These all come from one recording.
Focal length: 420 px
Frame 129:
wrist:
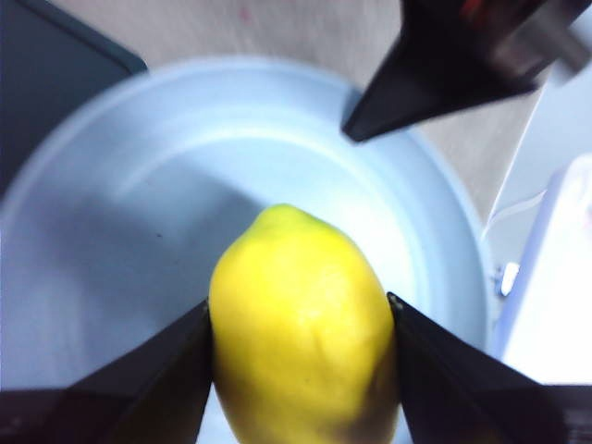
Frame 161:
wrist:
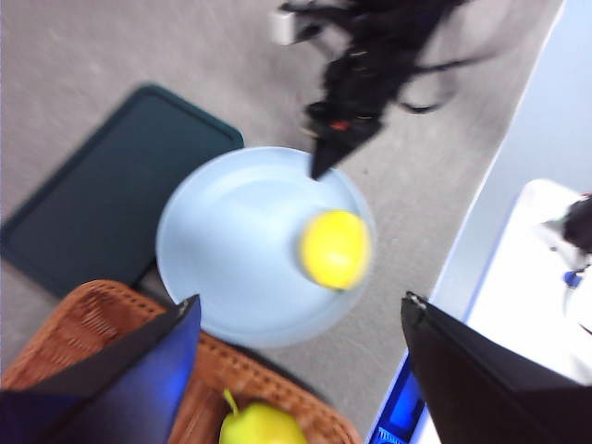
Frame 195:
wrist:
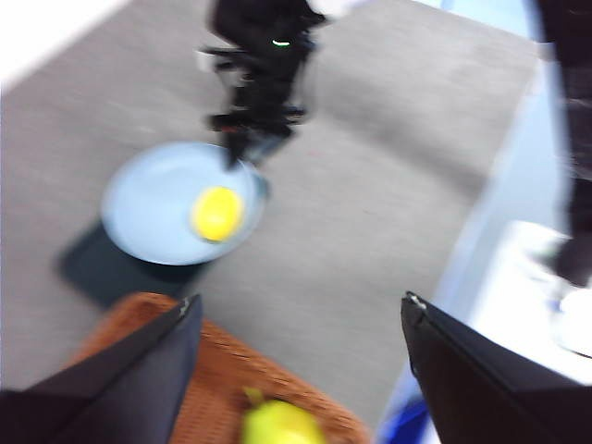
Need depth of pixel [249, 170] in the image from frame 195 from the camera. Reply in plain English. The camera sees pixel [249, 170] in the image from frame 195 at a depth of 63.3 cm.
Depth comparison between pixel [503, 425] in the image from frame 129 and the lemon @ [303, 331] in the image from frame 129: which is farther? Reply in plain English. Of pixel [503, 425] in the image from frame 129 and the lemon @ [303, 331] in the image from frame 129, the camera is farther from the lemon @ [303, 331] in the image from frame 129.
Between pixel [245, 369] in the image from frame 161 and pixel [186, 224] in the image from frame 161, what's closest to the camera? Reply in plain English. Comparing how far pixel [245, 369] in the image from frame 161 and pixel [186, 224] in the image from frame 161 are from the camera, the nearer is pixel [245, 369] in the image from frame 161.
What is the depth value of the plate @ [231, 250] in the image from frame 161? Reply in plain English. The plate @ [231, 250] in the image from frame 161 sits 46.6 cm from the camera.
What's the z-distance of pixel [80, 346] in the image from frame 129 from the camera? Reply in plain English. Pixel [80, 346] in the image from frame 129 has a depth from the camera of 18.4 cm.
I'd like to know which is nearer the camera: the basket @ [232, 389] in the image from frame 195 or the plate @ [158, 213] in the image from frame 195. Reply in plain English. Depth-wise, of the basket @ [232, 389] in the image from frame 195 and the plate @ [158, 213] in the image from frame 195, the nearer is the basket.
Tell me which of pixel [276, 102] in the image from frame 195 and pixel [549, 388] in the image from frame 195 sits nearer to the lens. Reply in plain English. Between pixel [276, 102] in the image from frame 195 and pixel [549, 388] in the image from frame 195, the lens is nearest to pixel [549, 388] in the image from frame 195.
